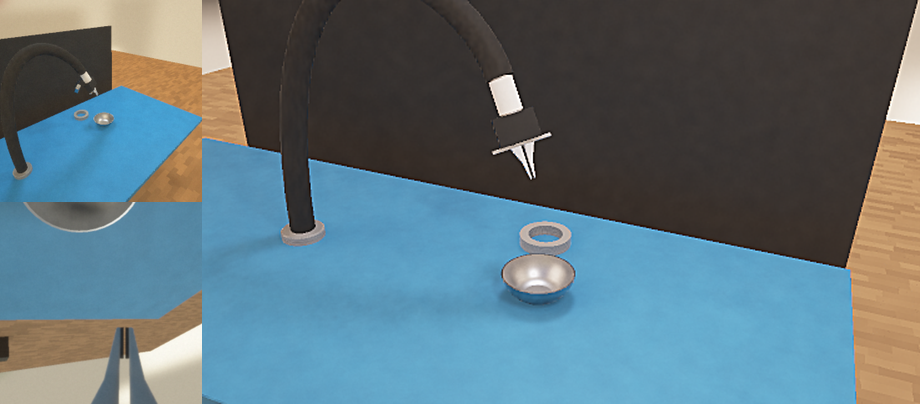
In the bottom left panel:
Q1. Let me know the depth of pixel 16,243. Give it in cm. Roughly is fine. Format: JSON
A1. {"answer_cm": 35}

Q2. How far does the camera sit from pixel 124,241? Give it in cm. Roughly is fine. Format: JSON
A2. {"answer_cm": 40}

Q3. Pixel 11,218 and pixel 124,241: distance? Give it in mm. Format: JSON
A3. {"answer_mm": 194}

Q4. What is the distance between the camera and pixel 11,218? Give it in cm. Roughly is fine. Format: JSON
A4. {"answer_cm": 31}

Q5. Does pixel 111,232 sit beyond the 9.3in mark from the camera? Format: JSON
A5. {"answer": true}

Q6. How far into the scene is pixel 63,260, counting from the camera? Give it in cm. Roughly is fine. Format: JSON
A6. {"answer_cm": 41}

